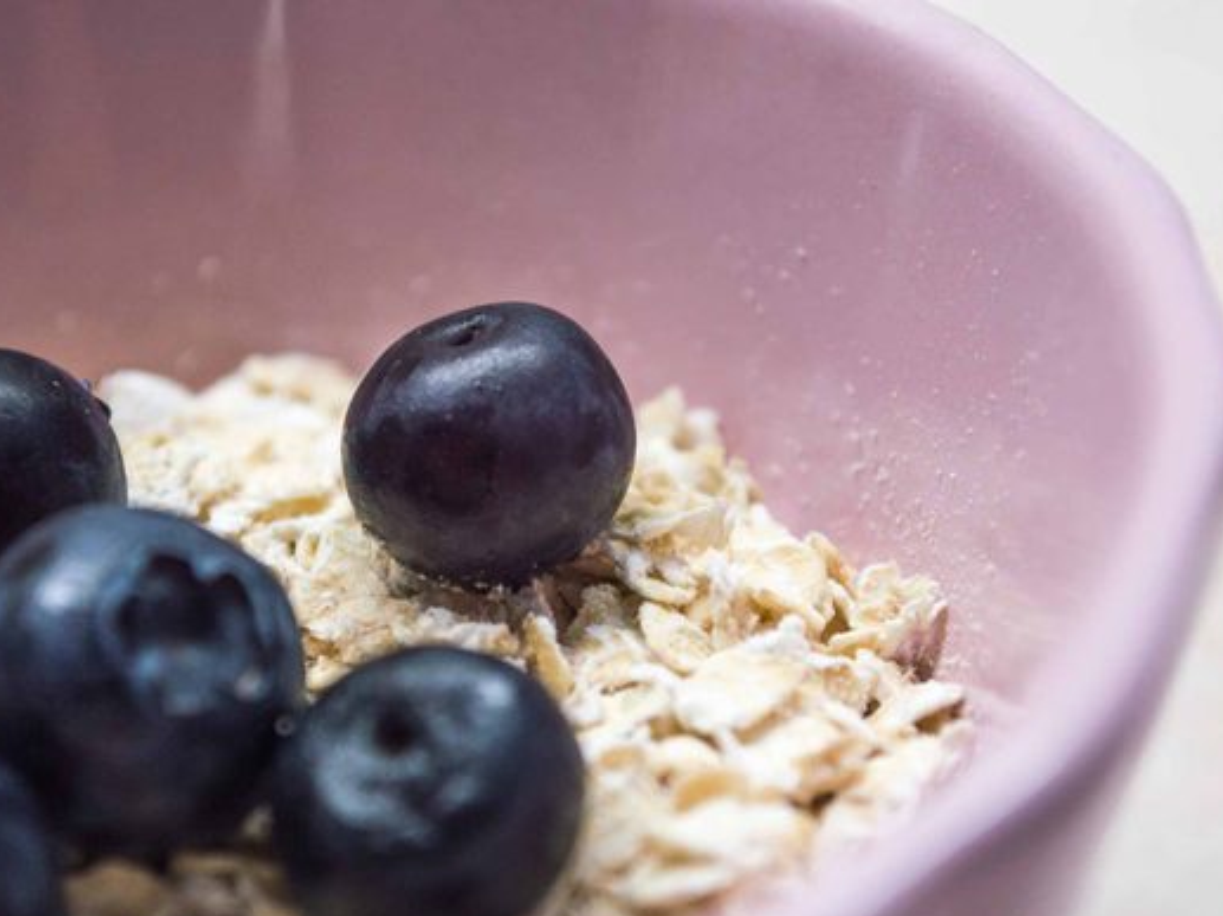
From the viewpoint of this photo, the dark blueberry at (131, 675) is twelve centimetres away.
